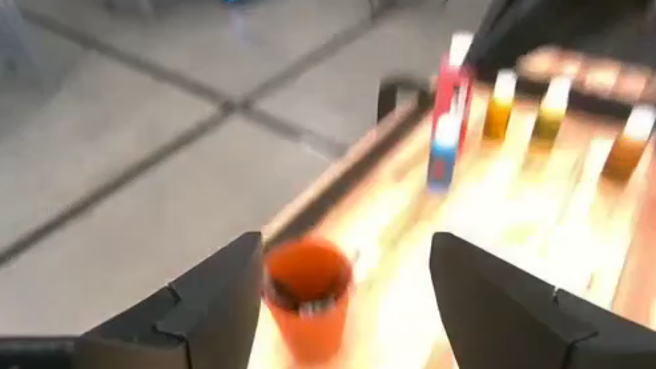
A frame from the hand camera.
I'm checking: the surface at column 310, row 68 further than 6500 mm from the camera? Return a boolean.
false
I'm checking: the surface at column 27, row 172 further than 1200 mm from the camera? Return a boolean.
true
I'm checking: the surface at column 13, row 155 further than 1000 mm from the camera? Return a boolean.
true
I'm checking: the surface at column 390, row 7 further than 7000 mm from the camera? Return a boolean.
false
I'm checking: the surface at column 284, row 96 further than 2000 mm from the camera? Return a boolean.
true
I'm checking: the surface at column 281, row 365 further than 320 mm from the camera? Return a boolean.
true
